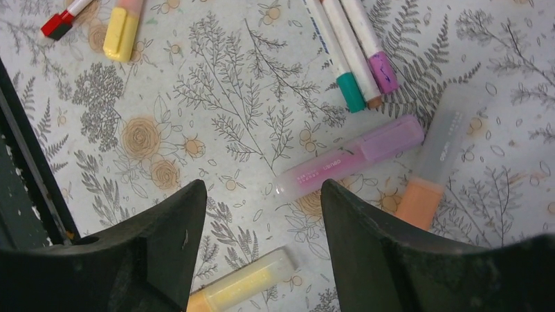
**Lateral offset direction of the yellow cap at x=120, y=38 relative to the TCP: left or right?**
I'd say left.

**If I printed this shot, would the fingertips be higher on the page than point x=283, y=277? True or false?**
True.

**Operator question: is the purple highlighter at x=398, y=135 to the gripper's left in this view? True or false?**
false

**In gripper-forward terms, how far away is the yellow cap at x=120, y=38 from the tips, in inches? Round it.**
Roughly 6 inches.

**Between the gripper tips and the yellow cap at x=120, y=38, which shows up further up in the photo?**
In the photo, the yellow cap at x=120, y=38 appears further up.

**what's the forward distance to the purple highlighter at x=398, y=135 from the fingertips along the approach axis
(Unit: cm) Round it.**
6 centimetres or so.

